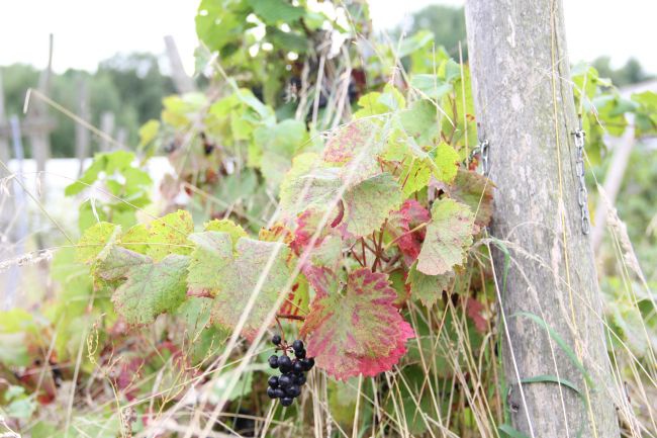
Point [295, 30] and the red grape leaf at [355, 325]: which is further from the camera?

point [295, 30]

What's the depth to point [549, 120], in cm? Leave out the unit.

102.2

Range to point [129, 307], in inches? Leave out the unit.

38.0

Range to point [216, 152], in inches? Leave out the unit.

55.5

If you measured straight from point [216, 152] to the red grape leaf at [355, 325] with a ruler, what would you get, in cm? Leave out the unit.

52.6

